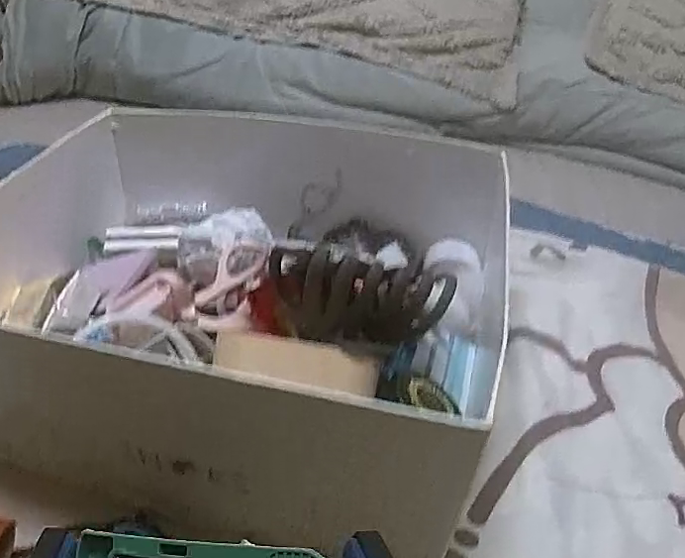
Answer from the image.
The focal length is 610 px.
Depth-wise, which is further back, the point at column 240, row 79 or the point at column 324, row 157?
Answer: the point at column 240, row 79
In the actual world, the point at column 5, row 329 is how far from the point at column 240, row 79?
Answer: approx. 0.611m
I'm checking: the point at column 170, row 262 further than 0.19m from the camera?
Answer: yep
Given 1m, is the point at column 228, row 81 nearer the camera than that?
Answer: yep
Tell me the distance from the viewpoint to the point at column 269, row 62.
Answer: approx. 0.770m
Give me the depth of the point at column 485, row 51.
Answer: approx. 0.751m
